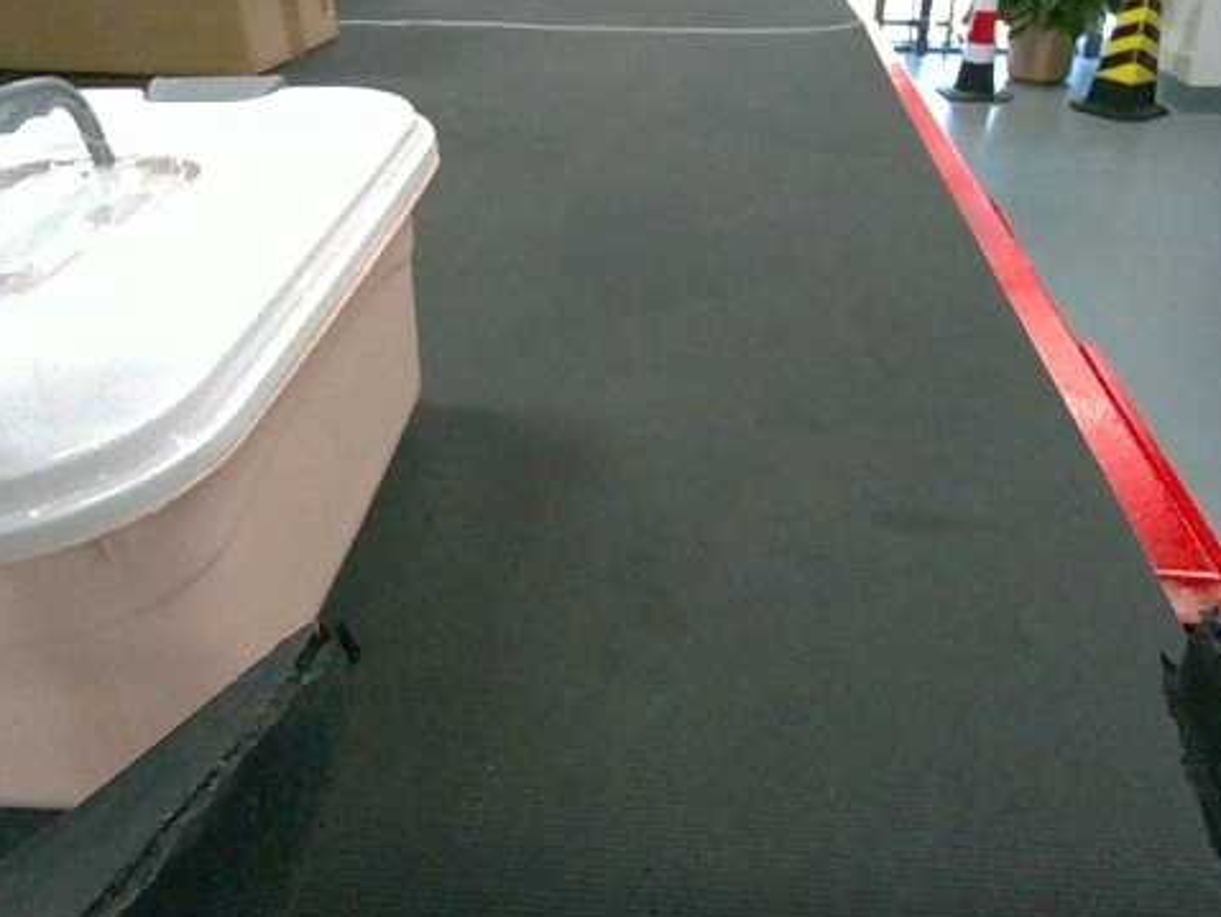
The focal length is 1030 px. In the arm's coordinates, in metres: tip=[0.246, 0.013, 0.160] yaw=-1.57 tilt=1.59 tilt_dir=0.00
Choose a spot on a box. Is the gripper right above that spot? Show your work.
Box: pixel (85, 555)
Going straight down, the gripper lands: below the image
Gap right in the image ≈ -0.158 m
Gap up in the image ≈ 0.129 m
Image right, in the arm's axes = (cos(yaw), sin(yaw)) = (cos(-1.57), sin(-1.57)) = (0.001, -1.000)
Image up, in the arm's axes = (-sin(yaw), cos(yaw)) = (1.000, 0.001)
Move = gap right × image right + gap up × image up = -0.158 × (0.001, -1.000) + 0.129 × (1.000, 0.001) = (0.129, 0.158) m
Goal = tip + move = (0.246, 0.013) + (0.129, 0.158) = (0.375, 0.171) m
Length of the move = √(0.129² + 0.158²) = 0.204 m
Lined up (within 0.02 m)? 0.204 ≥ 0.02, so no
